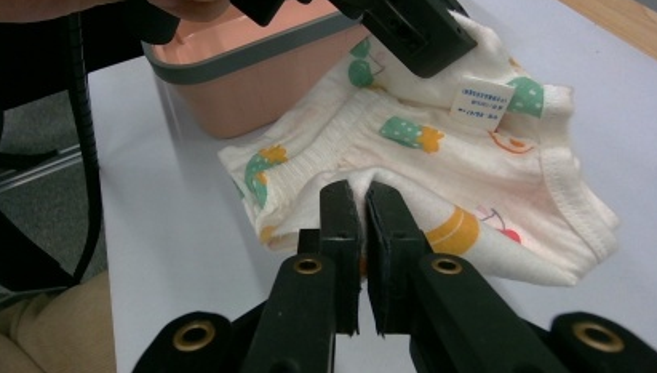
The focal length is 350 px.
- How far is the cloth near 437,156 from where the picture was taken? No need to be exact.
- 13 centimetres
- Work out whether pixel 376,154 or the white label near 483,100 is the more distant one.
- pixel 376,154
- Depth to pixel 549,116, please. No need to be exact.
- 12 centimetres
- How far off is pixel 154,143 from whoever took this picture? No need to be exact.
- 32 centimetres
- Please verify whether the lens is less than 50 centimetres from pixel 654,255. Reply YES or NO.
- YES
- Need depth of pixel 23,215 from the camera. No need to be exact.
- 110 centimetres
